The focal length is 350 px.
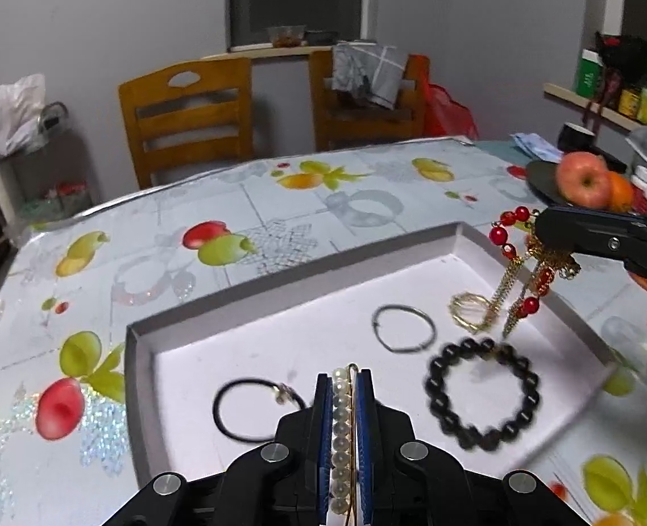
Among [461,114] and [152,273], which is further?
[461,114]

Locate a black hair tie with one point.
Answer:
[254, 409]

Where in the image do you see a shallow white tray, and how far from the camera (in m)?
[288,281], 0.257 m

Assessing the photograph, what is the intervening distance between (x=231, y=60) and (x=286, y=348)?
0.982 meters

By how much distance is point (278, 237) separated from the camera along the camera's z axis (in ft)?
1.164

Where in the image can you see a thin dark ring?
(403,328)

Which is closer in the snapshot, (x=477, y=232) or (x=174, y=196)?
(x=477, y=232)

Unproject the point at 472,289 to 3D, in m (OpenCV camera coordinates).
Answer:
(0.129, 0.021, 0.285)

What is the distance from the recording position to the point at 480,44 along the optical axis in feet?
3.444

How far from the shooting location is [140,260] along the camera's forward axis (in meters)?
0.330

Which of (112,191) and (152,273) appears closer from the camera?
(152,273)

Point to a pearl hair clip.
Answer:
(342, 435)

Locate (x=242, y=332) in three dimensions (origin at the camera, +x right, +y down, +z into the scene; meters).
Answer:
(-0.060, 0.050, 0.252)

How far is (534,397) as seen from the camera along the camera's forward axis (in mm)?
186

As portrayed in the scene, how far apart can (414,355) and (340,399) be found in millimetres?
138

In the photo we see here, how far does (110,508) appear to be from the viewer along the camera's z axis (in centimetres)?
14.1

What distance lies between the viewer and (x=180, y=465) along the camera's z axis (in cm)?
16.9

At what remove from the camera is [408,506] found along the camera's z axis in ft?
0.199

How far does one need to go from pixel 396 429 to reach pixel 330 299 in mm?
192

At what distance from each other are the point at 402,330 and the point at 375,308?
2.9 centimetres

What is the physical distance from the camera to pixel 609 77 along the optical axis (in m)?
0.654

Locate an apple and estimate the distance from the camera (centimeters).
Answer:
(582, 179), 36.6 centimeters

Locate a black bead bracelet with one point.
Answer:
(482, 392)
